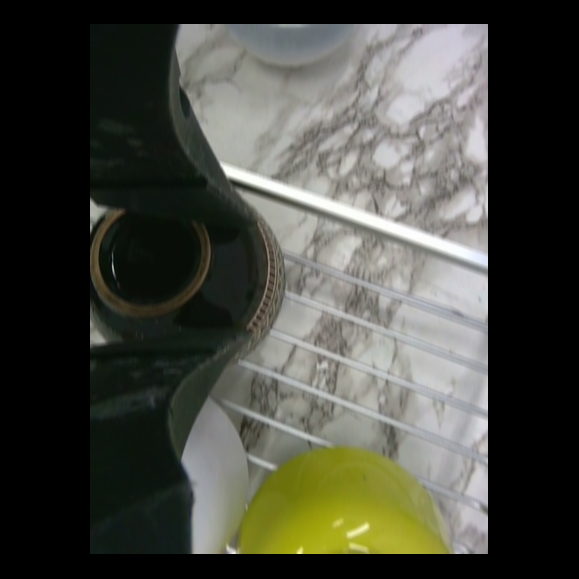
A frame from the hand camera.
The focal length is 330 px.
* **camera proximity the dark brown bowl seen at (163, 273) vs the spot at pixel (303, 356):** The dark brown bowl seen at (163, 273)
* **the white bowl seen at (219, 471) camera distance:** 15.2 centimetres
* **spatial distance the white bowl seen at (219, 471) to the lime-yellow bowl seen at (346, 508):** 6.0 centimetres
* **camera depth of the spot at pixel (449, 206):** 24.9 centimetres
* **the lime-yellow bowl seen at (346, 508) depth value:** 13.8 centimetres
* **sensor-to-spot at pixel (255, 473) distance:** 22.2 centimetres
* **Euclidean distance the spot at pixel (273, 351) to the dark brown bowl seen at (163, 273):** 11.8 centimetres
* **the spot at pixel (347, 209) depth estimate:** 15.1 centimetres
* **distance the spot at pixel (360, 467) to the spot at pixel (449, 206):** 19.8 centimetres
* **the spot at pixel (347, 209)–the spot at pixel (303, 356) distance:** 12.0 centimetres
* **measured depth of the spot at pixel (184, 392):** 7.3 centimetres
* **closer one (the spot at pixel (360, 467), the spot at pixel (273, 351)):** The spot at pixel (360, 467)
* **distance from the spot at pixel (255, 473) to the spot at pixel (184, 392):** 18.2 centimetres
